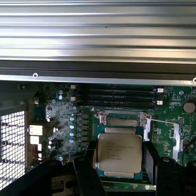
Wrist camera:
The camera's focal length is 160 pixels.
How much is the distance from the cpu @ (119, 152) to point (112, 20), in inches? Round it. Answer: roughly 10 in
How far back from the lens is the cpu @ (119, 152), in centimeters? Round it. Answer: roughly 14 cm
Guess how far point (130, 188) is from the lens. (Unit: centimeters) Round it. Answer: roughly 29 cm
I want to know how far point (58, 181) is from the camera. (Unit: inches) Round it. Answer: roughly 4 in
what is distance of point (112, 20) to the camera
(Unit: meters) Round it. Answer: roughly 0.31 m
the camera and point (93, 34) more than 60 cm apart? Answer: nope
